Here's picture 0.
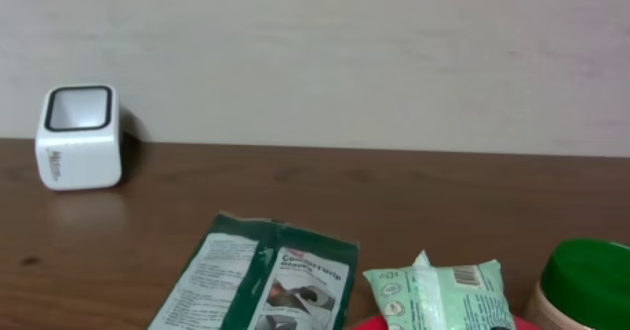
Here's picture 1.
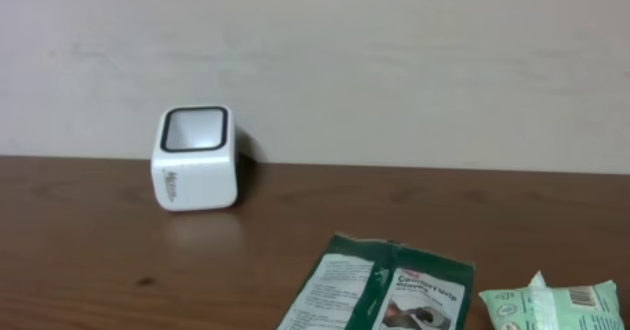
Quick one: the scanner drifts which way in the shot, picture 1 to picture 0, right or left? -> Left
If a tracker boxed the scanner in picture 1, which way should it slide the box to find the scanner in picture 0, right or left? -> Left
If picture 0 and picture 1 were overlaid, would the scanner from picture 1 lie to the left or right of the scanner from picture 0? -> Right
